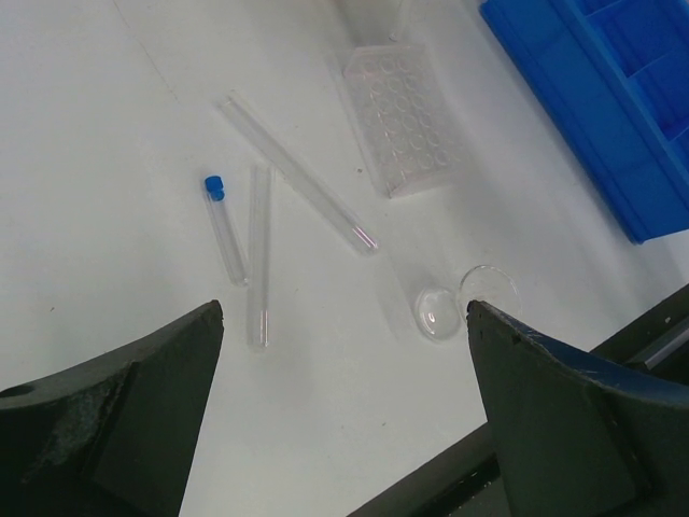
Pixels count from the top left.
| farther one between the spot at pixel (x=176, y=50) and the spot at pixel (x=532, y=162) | the spot at pixel (x=532, y=162) |
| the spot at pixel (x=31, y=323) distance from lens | 26.5 cm |
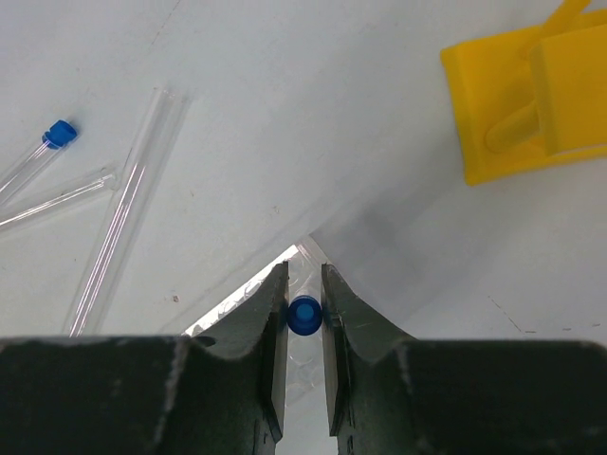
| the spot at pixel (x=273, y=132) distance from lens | 22.4 cm |
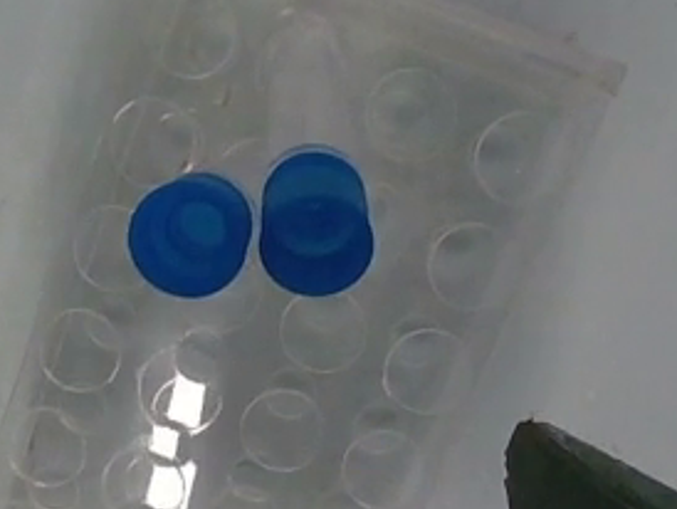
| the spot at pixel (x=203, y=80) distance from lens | 19.0 cm |
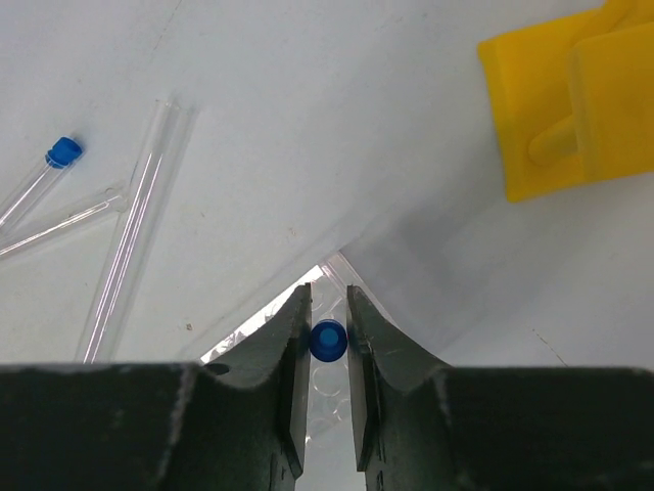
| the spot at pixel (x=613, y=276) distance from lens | 19.0 cm |
